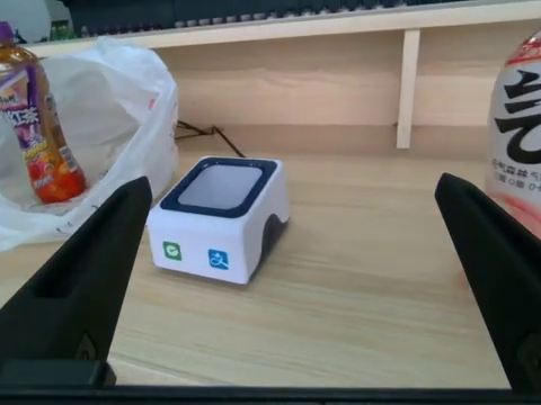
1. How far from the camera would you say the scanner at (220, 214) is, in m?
0.303 metres
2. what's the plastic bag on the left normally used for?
It's normally used for carrying shopping or other goods.
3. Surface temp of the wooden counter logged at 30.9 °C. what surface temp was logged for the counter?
The counter's surface temp was logged at 30.9 °C.
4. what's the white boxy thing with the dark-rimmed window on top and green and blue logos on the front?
It looks like a payment code scanner.
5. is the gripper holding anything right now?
No, the jaws are open and there's nothing held between them.
